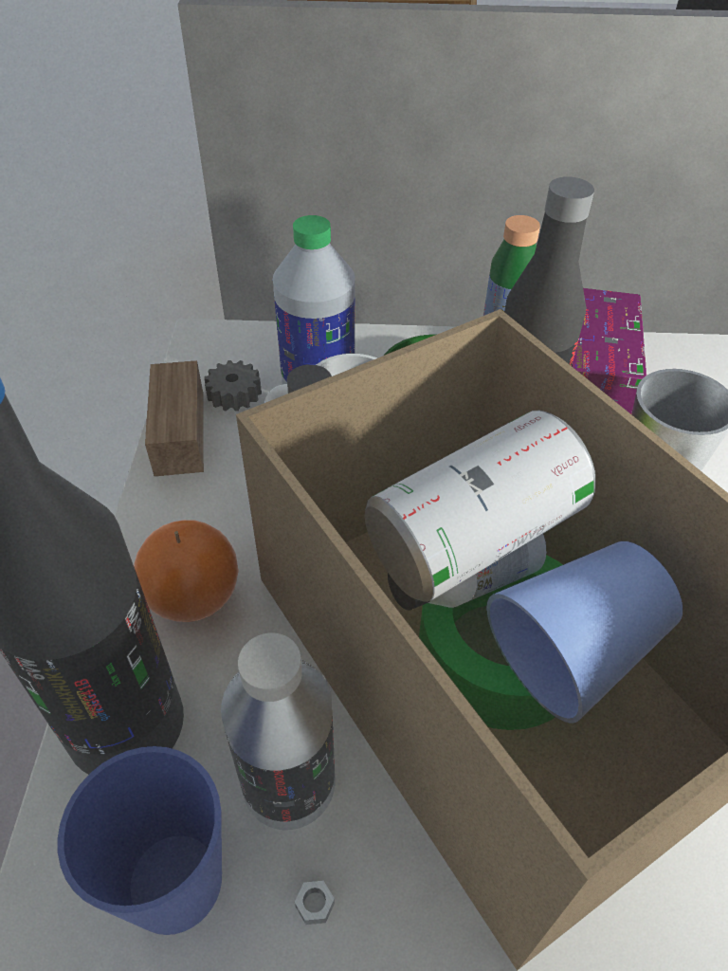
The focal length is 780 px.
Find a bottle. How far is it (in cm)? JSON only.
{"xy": [280, 733], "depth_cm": 38.5}
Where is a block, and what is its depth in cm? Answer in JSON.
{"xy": [175, 419], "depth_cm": 64.8}
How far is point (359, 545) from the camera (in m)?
0.608
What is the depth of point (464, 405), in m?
0.576
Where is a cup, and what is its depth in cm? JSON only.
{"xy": [145, 839], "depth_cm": 45.0}
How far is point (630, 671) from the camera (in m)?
0.538
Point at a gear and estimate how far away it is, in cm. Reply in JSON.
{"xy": [232, 385], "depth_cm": 70.8}
